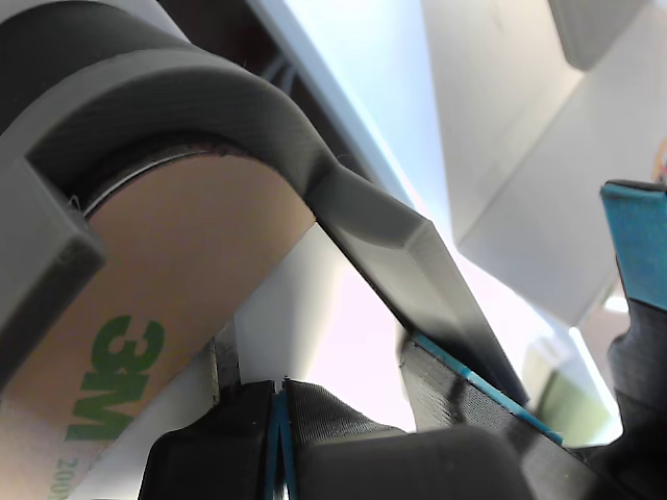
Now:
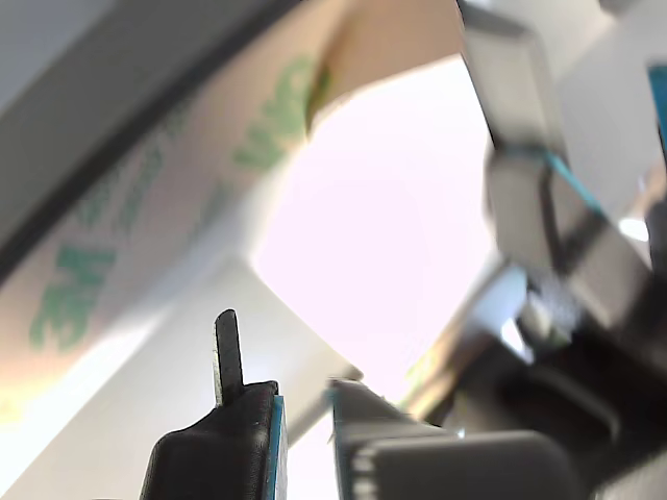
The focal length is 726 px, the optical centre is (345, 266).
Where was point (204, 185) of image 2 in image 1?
[43, 470]
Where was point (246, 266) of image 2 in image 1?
out of view
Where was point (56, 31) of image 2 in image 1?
out of view
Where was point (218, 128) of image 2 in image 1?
[38, 422]
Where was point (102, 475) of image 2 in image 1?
out of view
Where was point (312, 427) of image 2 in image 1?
out of view
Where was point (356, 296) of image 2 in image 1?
out of view
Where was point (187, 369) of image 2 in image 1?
out of view
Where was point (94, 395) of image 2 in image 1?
out of view
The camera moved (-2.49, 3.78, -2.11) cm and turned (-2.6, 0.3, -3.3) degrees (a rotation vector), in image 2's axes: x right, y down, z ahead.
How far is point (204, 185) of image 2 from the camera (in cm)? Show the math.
Same point in image 1: (43, 470)
Lens distortion: too large to triangulate
Estimated depth ≈ 11.9 cm
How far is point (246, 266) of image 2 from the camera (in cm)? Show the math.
Same point in image 1: out of view, so can't triangulate
Estimated depth ≈ 13.9 cm
